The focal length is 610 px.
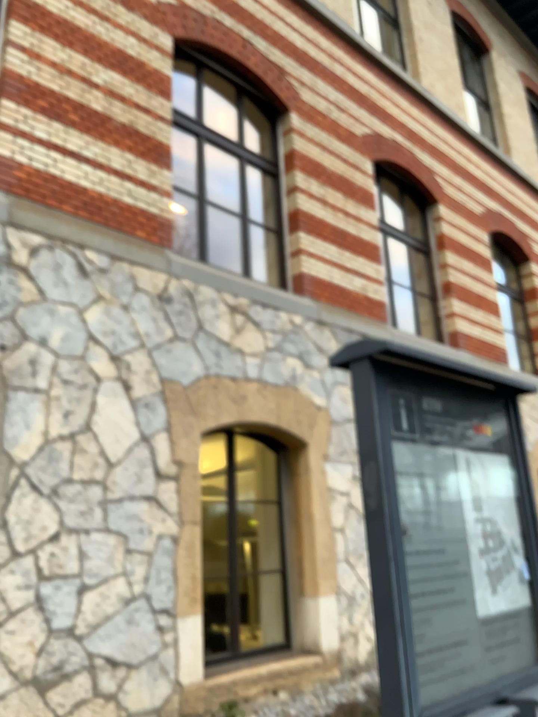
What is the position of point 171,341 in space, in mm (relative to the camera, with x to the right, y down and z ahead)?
(-793, -75, 4977)

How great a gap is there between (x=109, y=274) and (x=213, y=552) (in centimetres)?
233

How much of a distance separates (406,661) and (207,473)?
325cm

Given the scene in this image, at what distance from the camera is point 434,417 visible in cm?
226

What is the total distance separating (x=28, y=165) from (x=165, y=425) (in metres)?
2.24

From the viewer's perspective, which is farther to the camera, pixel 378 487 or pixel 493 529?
pixel 493 529

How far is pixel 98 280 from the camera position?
4.61m

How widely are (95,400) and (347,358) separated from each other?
282 centimetres

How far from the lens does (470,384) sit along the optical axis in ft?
8.03

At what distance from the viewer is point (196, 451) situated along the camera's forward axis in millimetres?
4855

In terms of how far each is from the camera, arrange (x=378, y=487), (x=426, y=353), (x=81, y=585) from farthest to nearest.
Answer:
(x=81, y=585), (x=426, y=353), (x=378, y=487)

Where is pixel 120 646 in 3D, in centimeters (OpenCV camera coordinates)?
(-98, 197, 405)

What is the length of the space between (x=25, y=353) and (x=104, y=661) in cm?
208

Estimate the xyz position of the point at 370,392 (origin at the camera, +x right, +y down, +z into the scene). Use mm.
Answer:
(333, 135, 1983)

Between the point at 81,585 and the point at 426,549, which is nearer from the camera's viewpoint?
the point at 426,549

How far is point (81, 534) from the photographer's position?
13.3 ft

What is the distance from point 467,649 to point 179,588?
9.37ft

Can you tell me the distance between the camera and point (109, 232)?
4828 mm

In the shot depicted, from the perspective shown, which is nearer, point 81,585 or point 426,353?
point 426,353

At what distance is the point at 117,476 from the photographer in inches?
171

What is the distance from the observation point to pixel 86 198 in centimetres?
486

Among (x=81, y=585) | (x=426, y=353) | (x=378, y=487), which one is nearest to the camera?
(x=378, y=487)

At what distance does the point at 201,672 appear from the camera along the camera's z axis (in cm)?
446
